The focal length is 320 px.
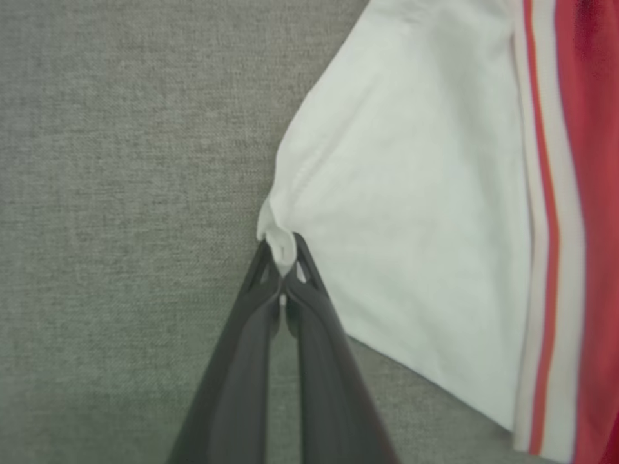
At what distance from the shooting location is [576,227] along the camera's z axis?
116 millimetres

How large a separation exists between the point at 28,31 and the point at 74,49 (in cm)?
1.9

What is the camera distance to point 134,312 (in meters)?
0.095

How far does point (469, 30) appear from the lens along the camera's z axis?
0.364 feet

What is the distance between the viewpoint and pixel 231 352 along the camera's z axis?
6.5 centimetres

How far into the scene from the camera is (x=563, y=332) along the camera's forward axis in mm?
115

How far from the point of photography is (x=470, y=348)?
0.113m

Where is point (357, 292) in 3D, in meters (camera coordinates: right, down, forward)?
(0.015, 0.020, 0.107)

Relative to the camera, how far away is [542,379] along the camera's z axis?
0.115m

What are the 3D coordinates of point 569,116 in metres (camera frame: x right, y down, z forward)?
(0.091, -0.040, 0.117)

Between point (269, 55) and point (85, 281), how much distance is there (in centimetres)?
9.7

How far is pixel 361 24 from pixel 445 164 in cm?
5.7

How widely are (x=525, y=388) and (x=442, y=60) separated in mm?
117

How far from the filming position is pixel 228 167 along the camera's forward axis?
3.97 inches

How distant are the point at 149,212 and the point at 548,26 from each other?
6.04 inches

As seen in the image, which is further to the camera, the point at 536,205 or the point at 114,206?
the point at 536,205

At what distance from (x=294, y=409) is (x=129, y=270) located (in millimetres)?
70

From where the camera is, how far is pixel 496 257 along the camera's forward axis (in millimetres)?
115

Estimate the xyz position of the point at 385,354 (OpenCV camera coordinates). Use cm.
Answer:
(2.5, 4.1, 11.0)

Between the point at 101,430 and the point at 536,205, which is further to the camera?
the point at 536,205
